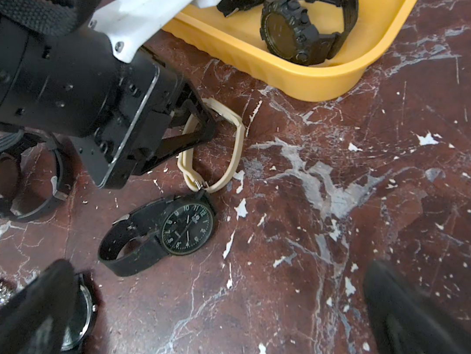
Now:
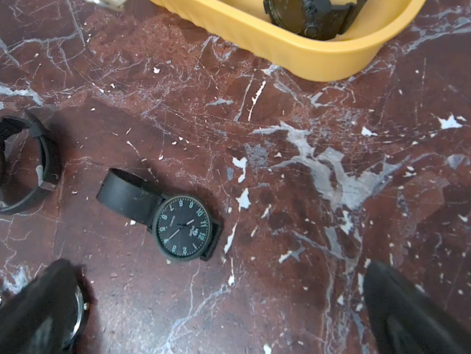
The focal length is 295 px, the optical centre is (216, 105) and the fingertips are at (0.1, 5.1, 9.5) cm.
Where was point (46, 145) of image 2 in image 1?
[61, 158]
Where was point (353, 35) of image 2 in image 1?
[340, 60]
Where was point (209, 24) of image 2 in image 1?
[210, 48]
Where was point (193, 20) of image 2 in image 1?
[196, 45]
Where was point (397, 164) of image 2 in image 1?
[380, 177]
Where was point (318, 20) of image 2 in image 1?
[308, 47]
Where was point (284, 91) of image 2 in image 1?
[278, 110]
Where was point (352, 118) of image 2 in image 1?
[339, 135]
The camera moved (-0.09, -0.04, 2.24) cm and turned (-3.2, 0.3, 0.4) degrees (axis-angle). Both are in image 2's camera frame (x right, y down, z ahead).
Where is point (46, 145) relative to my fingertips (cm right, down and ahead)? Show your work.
In image 1: (61, 158)
Lens distortion: small, but non-square pixels can throw off triangulation
Estimated depth ≈ 23.7 cm
Right of the camera ≈ -13.6 cm
Down from the camera ≈ 3.0 cm
Offset = (right, down, depth) - fingertips = (-13.6, 3.0, 23.7) - (0.1, 5.1, 9.5) = (-13.7, -2.1, 14.2) cm
Is that point where the fingertips would close? no
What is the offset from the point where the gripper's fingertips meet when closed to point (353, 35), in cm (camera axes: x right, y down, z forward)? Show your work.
In image 1: (340, 60)
Lens distortion: small
With the camera's turn undone = (340, 60) rotated by (3.2, -0.3, -0.4) degrees = (339, 42)
Shift in x = 339 - 353 = -14 px
Pixels from centre = 339 - 216 = 123 px
Depth = (focal length * move right - pixels from centre * move ahead) / shift = (295 * (-0.09) - 123 * 2.24) / (-14) = (-26.55 - 275.52) / (-14) = -302.07 / (-14) = 21.6 cm
Right of the camera ≈ 10.1 cm
Down from the camera ≈ -4.8 cm
Offset = (right, down, depth) - fingertips = (10.1, -4.8, 21.6) - (0.1, 5.1, 9.5) = (10.0, -9.9, 12.1) cm
Is that point where the fingertips would close? no
